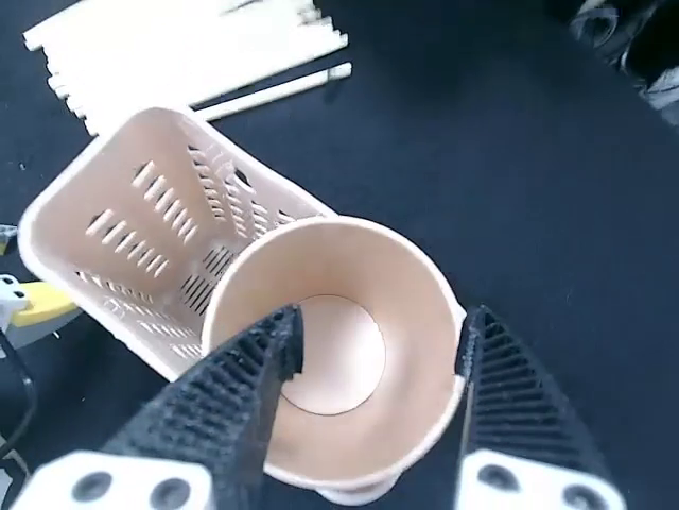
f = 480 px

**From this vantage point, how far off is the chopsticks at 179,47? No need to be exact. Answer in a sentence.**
In this image, the depth of the chopsticks at 179,47 is roughly 35 cm.

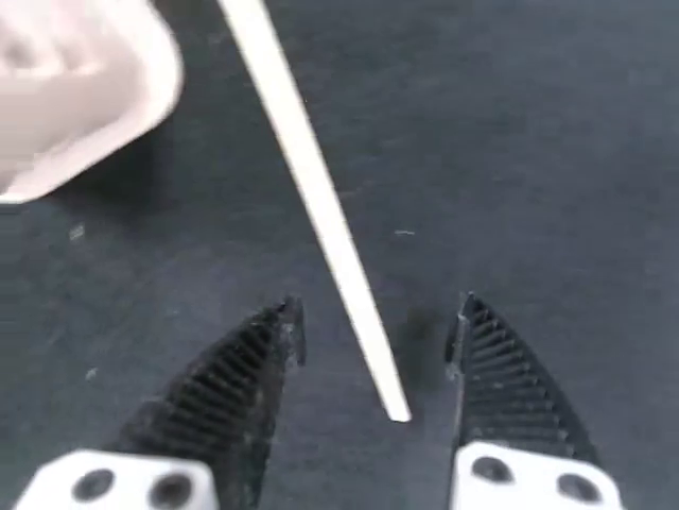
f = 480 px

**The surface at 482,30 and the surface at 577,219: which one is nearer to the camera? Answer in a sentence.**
Between the surface at 482,30 and the surface at 577,219, the lens is nearest to the surface at 482,30.

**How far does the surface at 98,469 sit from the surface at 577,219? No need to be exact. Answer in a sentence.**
A straight line from the surface at 577,219 to the surface at 98,469 would be 16 cm long.

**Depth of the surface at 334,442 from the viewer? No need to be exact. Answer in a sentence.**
Seen from the camera, the surface at 334,442 lies at a depth of 20 cm.

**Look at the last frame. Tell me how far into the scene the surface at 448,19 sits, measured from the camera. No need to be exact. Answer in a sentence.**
The surface at 448,19 has a depth from the camera of 15 cm.

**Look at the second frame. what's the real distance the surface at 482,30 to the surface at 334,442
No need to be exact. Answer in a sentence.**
The distance separating the surface at 482,30 and the surface at 334,442 is roughly 17 cm.

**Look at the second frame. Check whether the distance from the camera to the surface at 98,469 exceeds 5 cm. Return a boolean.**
true

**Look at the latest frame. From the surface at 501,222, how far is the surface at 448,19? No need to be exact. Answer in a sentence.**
As the crow flies, the surface at 501,222 to the surface at 448,19 is 7 cm.

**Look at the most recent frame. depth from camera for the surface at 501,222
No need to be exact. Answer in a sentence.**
The camera sees the surface at 501,222 at a depth of 17 cm.

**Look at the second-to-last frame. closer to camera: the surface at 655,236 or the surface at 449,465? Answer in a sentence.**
Of the surface at 655,236 and the surface at 449,465, the shallower in depth is the surface at 449,465.

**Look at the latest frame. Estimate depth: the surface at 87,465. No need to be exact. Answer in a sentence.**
The surface at 87,465 appears at a camera distance of 7 cm.

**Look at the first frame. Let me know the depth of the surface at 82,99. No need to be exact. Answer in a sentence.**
The distance from the camera to the surface at 82,99 is 33 cm.

